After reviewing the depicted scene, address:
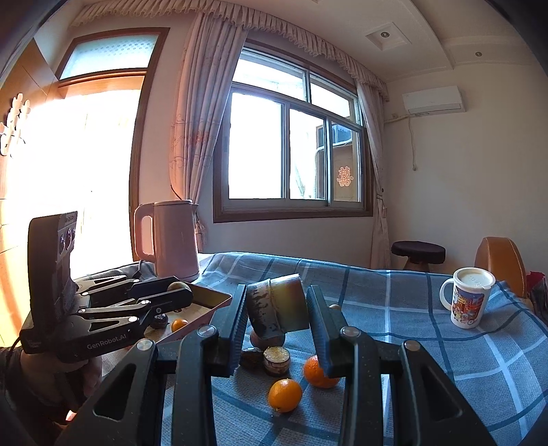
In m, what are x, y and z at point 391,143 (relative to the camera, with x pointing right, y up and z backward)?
(1.483, 1.198, -2.227)

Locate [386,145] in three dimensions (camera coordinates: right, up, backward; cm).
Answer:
(143.8, 118.0, -229.9)

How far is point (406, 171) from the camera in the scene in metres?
2.139

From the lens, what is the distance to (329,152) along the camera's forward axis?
1.903 metres

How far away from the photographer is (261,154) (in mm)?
1568

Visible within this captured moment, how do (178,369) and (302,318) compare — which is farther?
(302,318)

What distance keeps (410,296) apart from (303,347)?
0.273 metres

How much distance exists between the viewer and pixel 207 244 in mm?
1322

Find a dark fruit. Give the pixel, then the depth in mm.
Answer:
[159,322], 303 mm

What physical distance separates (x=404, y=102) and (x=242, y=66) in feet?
6.329

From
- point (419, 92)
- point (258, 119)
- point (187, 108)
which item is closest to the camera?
point (187, 108)

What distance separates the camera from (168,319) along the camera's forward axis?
342 mm

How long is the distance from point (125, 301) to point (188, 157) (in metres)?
1.119

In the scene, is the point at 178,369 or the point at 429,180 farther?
the point at 429,180

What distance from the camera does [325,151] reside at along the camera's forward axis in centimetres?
191.6

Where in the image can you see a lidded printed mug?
[468, 296]

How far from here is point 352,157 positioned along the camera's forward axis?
87.90 inches

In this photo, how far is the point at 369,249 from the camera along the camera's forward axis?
236.3 centimetres

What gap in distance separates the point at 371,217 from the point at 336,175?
0.673m
